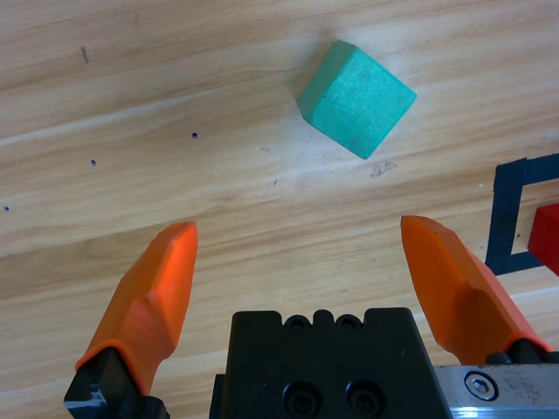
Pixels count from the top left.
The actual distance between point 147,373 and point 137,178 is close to 154 millimeters.
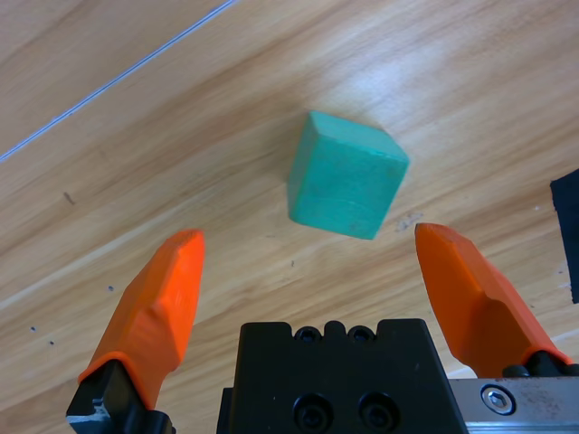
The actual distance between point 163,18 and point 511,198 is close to 198 millimeters.
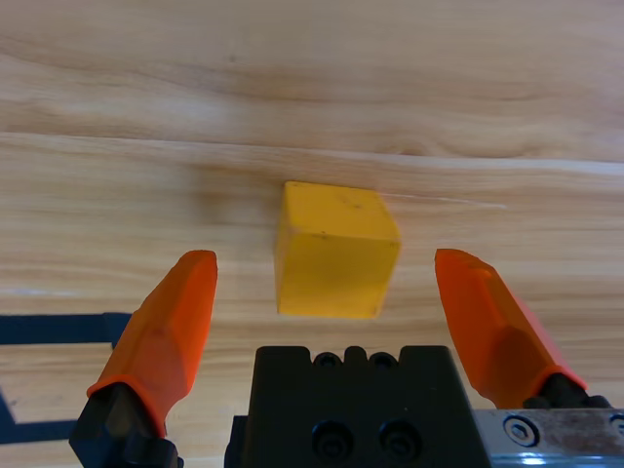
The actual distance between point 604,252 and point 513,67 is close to 119 millimeters.
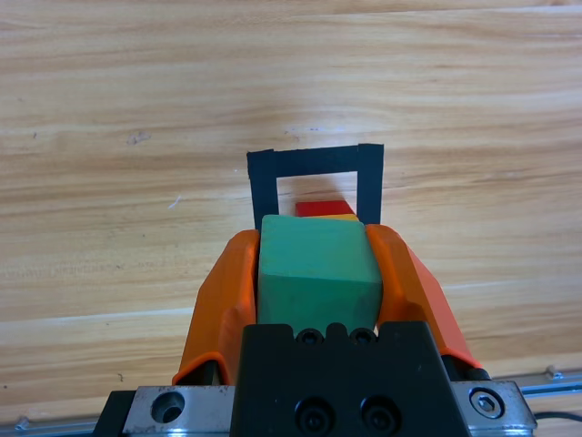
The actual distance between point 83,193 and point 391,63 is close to 245 millimeters.
